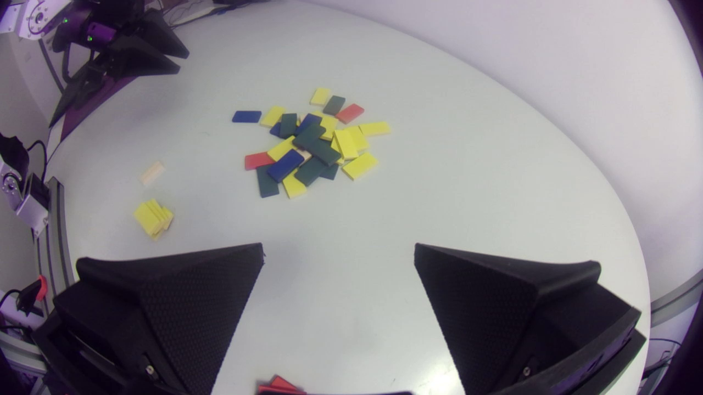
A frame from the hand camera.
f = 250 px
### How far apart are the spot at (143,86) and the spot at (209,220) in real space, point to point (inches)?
Roughly 17.3 in in a straight line.

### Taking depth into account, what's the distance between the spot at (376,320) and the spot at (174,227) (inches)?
Estimated: 9.5 in.

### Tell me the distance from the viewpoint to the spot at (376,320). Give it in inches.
Its depth is about 8.2 in.

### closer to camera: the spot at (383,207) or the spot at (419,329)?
The closer one is the spot at (419,329).

